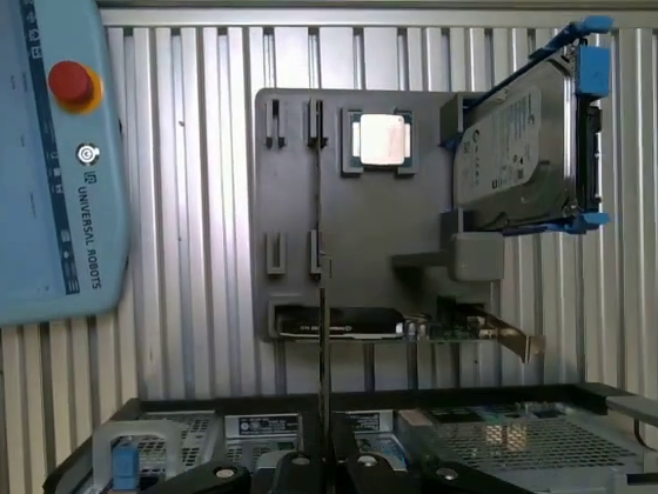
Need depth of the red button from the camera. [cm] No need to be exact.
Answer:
Around 33 cm.
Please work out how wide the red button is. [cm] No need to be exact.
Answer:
Around 3 cm.
